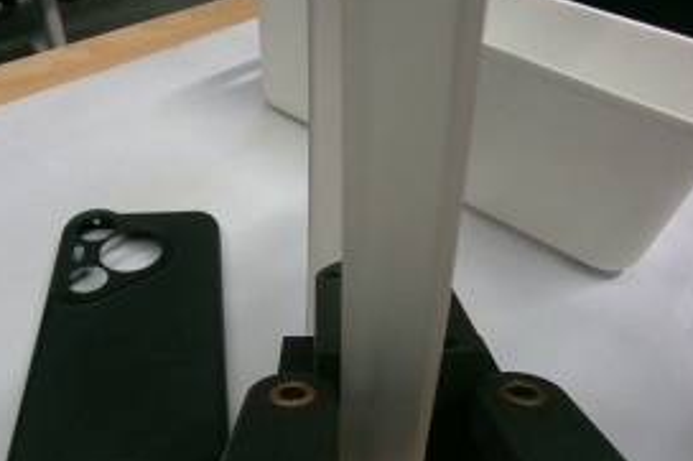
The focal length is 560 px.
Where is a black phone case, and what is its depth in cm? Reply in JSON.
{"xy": [123, 408], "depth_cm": 20.9}
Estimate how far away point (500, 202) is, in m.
0.312
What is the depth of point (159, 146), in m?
0.349
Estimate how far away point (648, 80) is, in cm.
31.1
